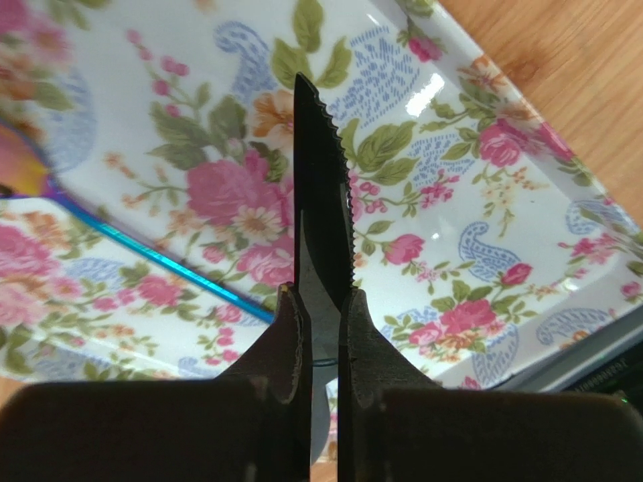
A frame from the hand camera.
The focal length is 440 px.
**Pixel (573, 35): more than 200 mm from the lens or not? Write 1 for yes and 0 for no.**
0

**How far away from the viewer does the serrated knife blade at (319, 201) sit?**
110 mm

**Work out how far pixel (525, 233) is from the camera's viewpoint.**
168 mm

**From the camera's point of view, is pixel (254, 206) more than 310 mm away? Write 1 for yes and 0 for no.**
0

**what is distance of pixel (627, 277) to the camera**
179 mm

**What's the camera depth reading for pixel (571, 301)?**
194 mm

**What's the 3D distance the serrated knife blade at (319, 201) to pixel (571, 301)?**
147 mm

**Checking: how far is pixel (363, 256) from my camera right now?**
170 mm

